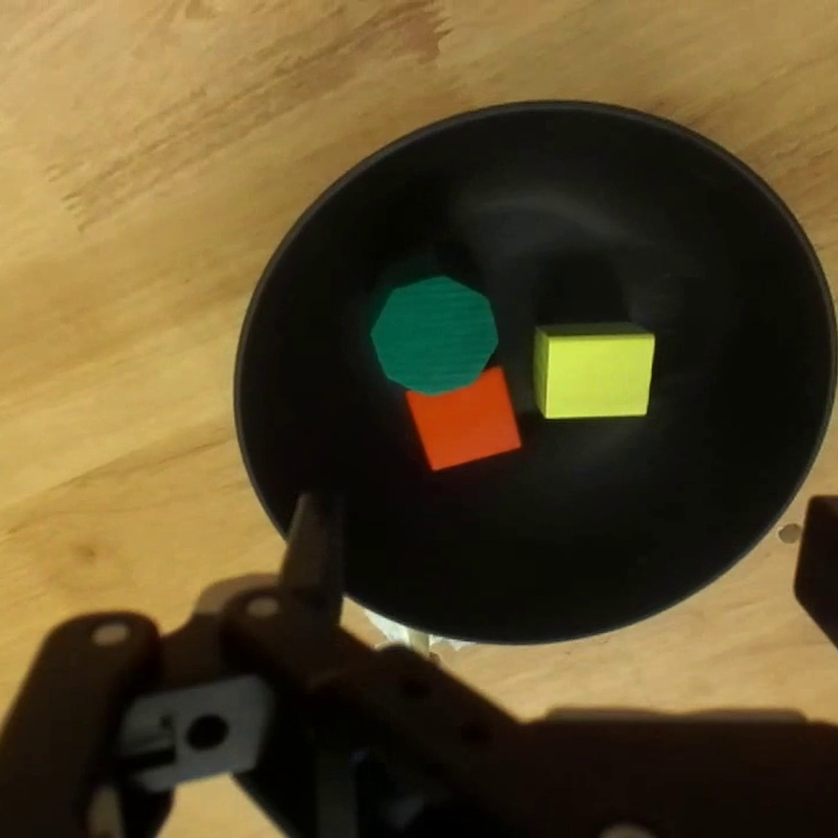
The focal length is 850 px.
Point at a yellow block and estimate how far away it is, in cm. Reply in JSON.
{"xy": [595, 375], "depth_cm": 28.0}
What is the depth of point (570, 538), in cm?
31.1
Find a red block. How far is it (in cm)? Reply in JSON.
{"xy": [466, 421], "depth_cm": 28.7}
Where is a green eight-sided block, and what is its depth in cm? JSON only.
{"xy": [435, 335], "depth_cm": 26.2}
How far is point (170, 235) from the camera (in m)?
0.286
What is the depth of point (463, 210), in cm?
27.4
